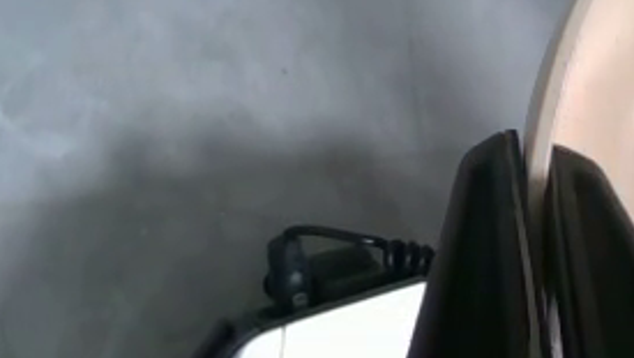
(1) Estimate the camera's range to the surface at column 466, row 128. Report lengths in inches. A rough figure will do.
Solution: 30 inches
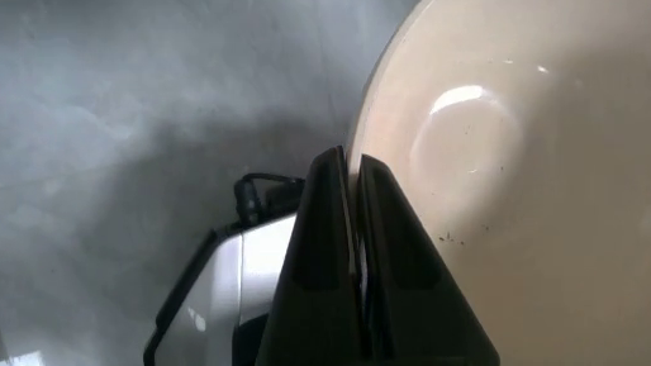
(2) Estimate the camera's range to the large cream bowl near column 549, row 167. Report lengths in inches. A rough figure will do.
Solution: 6 inches
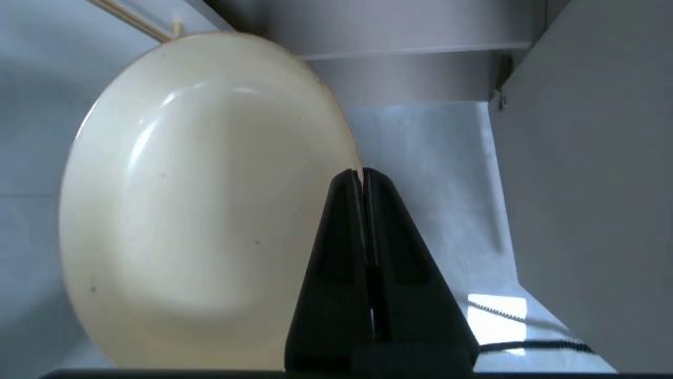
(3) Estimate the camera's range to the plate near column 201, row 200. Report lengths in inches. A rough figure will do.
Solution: 7 inches
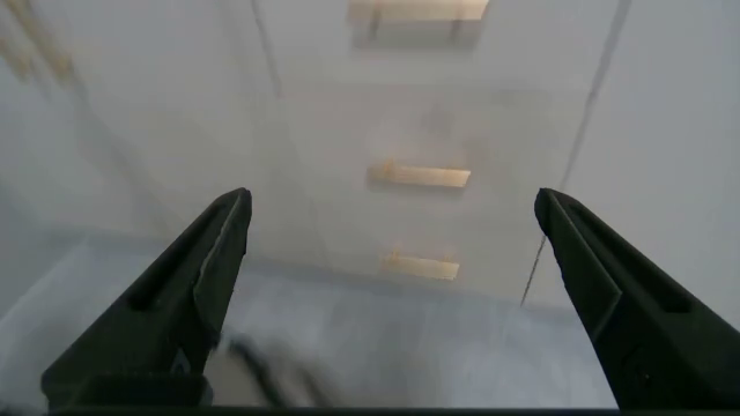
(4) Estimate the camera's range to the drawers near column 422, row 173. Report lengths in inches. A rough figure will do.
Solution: 22 inches
